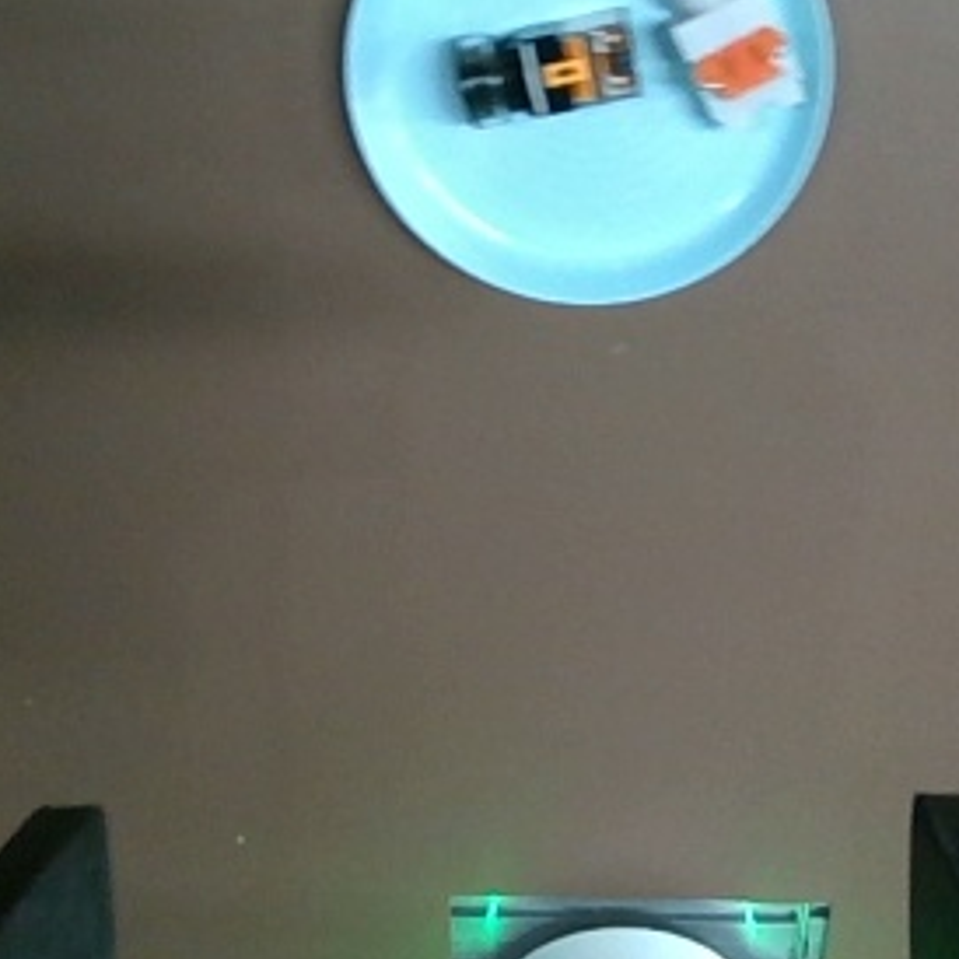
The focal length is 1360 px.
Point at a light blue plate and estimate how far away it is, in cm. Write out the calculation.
Position in the image: (635, 197)
Opposite edges: (344, 66), (831, 66)
Apparent size = 831 - 344 = 487 px
Real size ≈ 18.7 cm
Distance = focal length · real size / apparent size = 1360 · 18.7 / 487 = 52.2 cm
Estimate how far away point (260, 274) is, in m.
0.56
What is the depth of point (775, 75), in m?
0.51
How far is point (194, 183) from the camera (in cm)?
54.7
